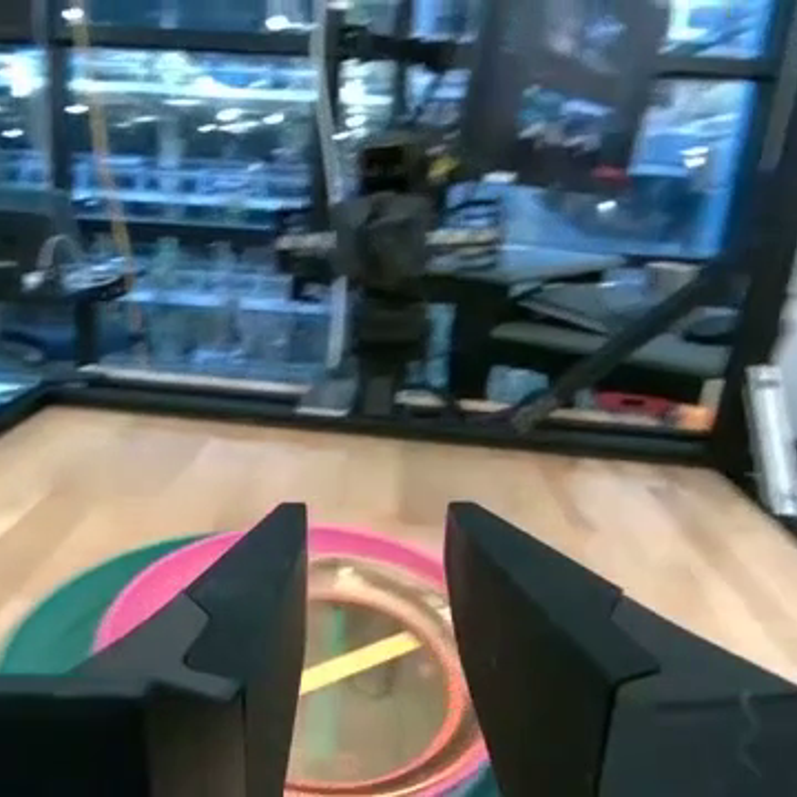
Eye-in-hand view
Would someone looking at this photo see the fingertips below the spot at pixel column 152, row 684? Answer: No.
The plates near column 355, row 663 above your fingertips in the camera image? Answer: No.
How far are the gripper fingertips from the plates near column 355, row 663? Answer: 25.2 centimeters.
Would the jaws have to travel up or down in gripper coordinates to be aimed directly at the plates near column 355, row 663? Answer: Down.
